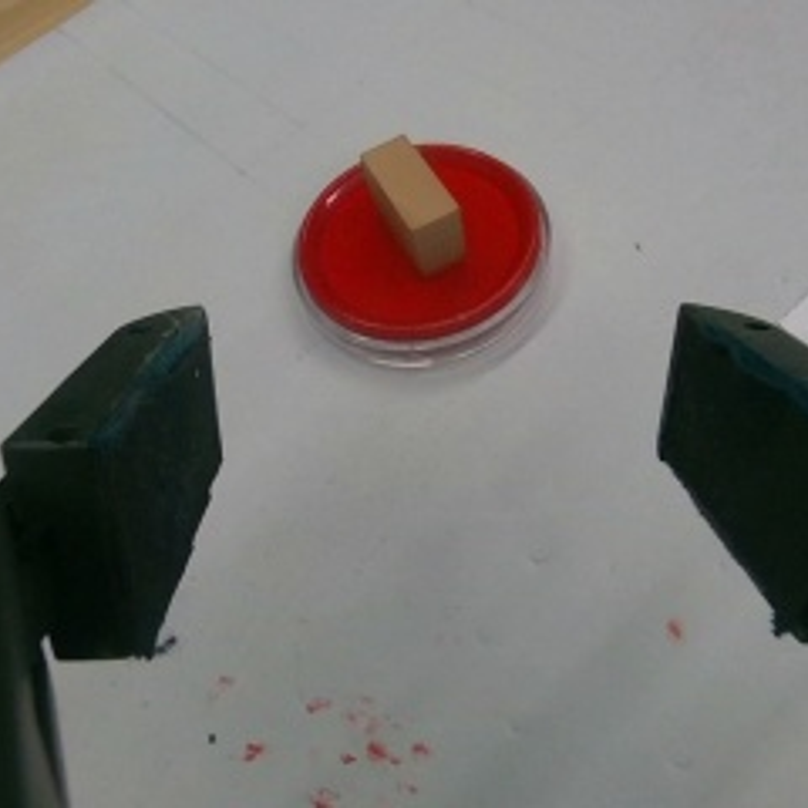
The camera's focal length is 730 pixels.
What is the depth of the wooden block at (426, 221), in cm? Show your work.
Physical span ≈ 3.9 cm
Edge pixels: (382, 147), (451, 262)
Span in pixels = √((451 - 382)² + (262 - 147)²) = 134 px
Distance = focal length × physical span / span in pixels = 730 × 3.9 / 134 = 21.2 cm
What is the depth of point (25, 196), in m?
0.29
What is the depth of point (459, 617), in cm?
18.4
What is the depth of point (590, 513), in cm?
19.1
